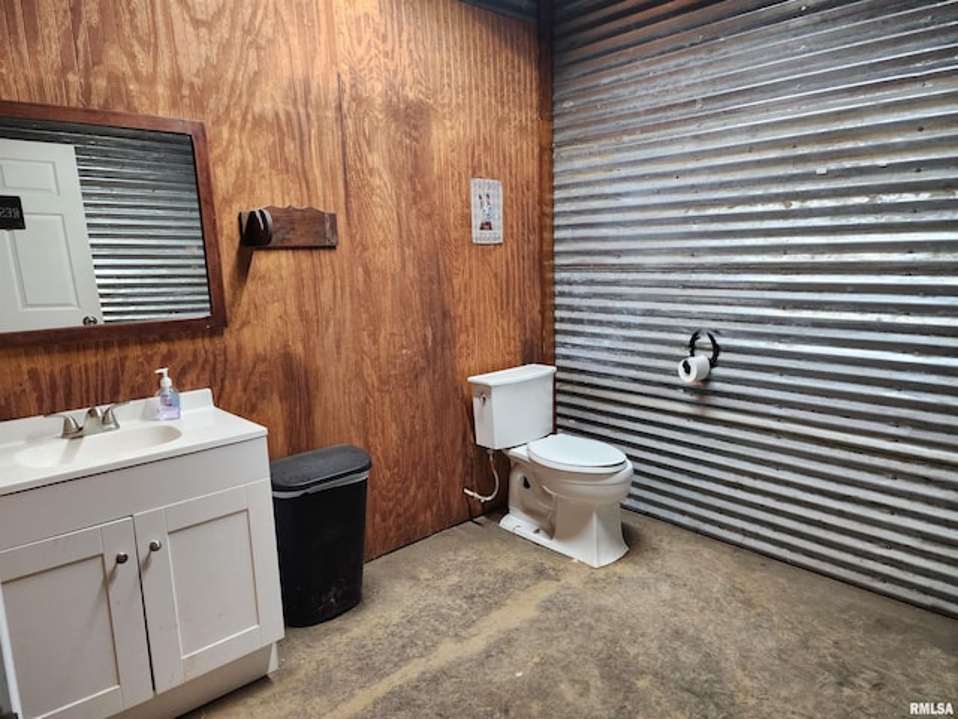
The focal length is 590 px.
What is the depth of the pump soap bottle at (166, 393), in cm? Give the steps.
Opposite edges: (167, 367), (169, 420)
Actual size: about 18.4 cm
Size in pixels = sqrt((169 - 167)^2 + (420 - 367)^2) = 53 px
Distance = focal length * actual size / size in pixels = 590 * 18.4 / 53 = 204.8 cm
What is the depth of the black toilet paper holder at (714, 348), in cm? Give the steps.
Opposite edges: (710, 330), (710, 367)
Actual size: about 17.1 cm
Size in pixels = 367 - 330 = 37 px
Distance = focal length * actual size / size in pixels = 590 * 17.1 / 37 = 272.7 cm
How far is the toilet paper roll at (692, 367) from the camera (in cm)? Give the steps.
Opposite edges: (677, 369), (711, 369)
Actual size: about 15.8 cm
Size in pixels = 711 - 677 = 34 px
Distance = focal length * actual size / size in pixels = 590 * 15.8 / 34 = 274.2 cm
